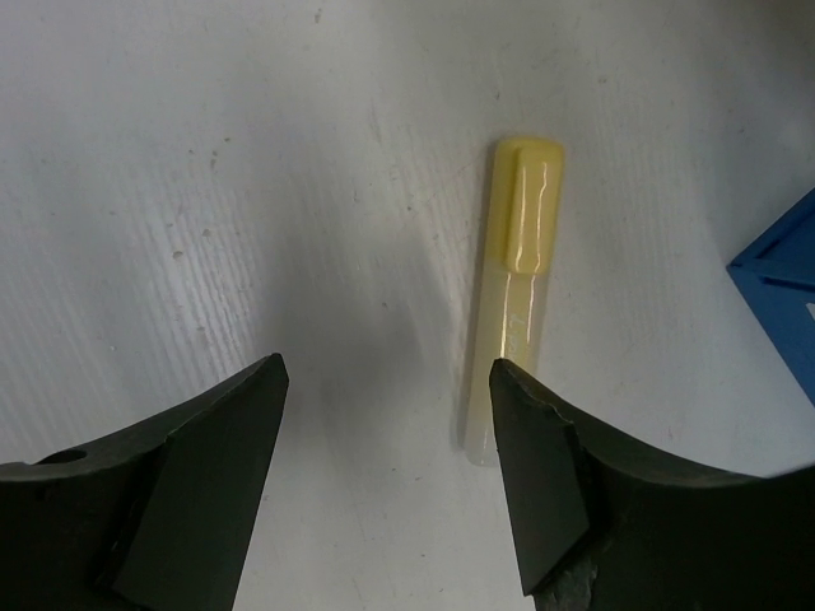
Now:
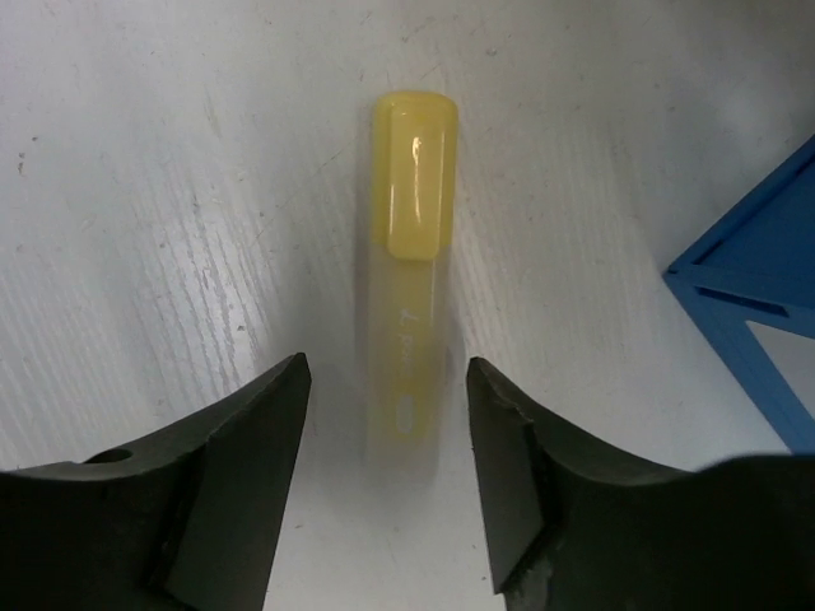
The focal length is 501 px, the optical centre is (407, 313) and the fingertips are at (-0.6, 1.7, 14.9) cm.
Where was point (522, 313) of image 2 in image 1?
[612, 299]
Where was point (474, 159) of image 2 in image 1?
[582, 169]
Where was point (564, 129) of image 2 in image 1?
[656, 145]
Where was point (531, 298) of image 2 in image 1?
[620, 286]
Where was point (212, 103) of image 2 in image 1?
[375, 114]
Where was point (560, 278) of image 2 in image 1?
[645, 269]
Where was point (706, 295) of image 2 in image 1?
[769, 284]
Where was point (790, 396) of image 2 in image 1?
out of view
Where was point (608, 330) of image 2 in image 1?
[680, 314]
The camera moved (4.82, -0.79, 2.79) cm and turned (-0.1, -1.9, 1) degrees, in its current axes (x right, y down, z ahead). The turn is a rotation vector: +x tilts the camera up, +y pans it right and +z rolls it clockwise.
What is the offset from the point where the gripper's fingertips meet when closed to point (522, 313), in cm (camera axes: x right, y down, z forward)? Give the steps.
Match in image 1: (612, 299)
Lens distortion: small
With the camera's turn undone = (612, 299) rotated by (0.1, 1.9, -1) degrees = (631, 294)
Shift in x = 631 − 522 = 109 px
Pixels from centre = 631 − 407 = 224 px
Depth = (focal length × move right − pixels from centre × move ahead) ÷ shift = (501 × 4.82 − 224 × 2.79) ÷ 109 = (2414.82 − 624.96) ÷ 109 = 1789.86 ÷ 109 = 16.4 cm
Right of the camera = (x − centre x) × depth ÷ focal length = (522 − 407) × 16.4 ÷ 501 = 3.8 cm
Down from the camera = (y − centre y) × depth ÷ focal length = (313 − 313) × 16.4 ÷ 501 = 0.0 cm
Offset = (right, down, depth) − fingertips = (3.8, 0.0, 16.4) − (-0.6, 1.7, 14.9) = (4.4, -1.7, 1.5) cm
Would closing now pinch that exact spot? no
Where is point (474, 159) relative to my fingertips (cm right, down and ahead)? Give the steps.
Match in image 1: (582, 169)
Lens distortion: small
With the camera's turn undone = (582, 169) rotated by (0.1, 1.9, -1) degrees = (598, 163)
Shift in x = 598 − 474 = 124 px
Pixels from centre = 598 − 407 = 191 px
Depth = (focal length × move right − pixels from centre × move ahead) ÷ shift = (501 × 4.82 − 191 × 2.79) ÷ 124 = (2414.82 − 532.89) ÷ 124 = 1881.93 ÷ 124 = 15.2 cm
Right of the camera = (x − centre x) × depth ÷ focal length = (474 − 407) × 15.2 ÷ 501 = 2.0 cm
Down from the camera = (y − centre y) × depth ÷ focal length = (159 − 313) × 15.2 ÷ 501 = -4.7 cm
Offset = (right, down, depth) − fingertips = (2.0, -4.7, 15.2) − (-0.6, 1.7, 14.9) = (2.6, -6.4, 0.3) cm
Would closing now pinch that exact spot? no
